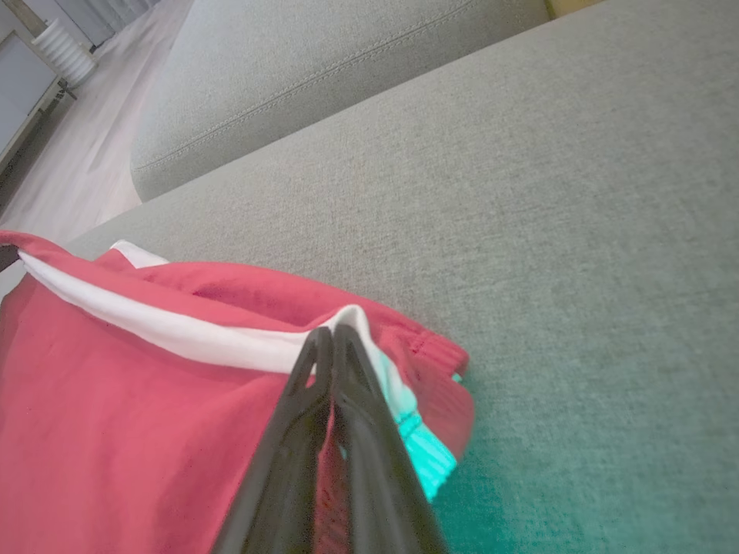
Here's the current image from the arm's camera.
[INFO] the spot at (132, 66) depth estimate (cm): 228.4
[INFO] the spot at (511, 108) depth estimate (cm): 21.0
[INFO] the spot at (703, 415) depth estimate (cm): 11.0
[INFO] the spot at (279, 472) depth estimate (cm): 6.0
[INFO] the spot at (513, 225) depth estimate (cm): 16.6
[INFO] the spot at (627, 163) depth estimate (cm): 16.5
